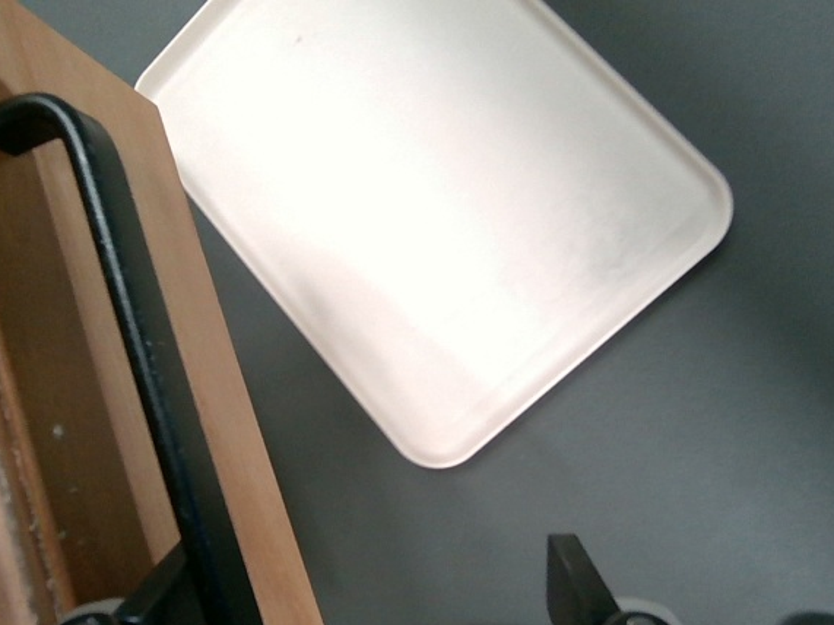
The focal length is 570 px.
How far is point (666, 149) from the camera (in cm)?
36.1
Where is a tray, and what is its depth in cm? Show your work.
Position in the image: (457, 200)
Edges: (267, 290), (570, 30)
Apparent size = sqrt((570 - 267)^2 + (290 - 30)^2) = 399 px
Real size ≈ 27.5 cm
Depth = focal length * real size / apparent size = 570 * 27.5 / 399 = 39.3 cm
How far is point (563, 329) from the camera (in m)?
0.374
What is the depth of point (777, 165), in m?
0.348
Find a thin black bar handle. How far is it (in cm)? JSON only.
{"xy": [22, 123], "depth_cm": 14.5}
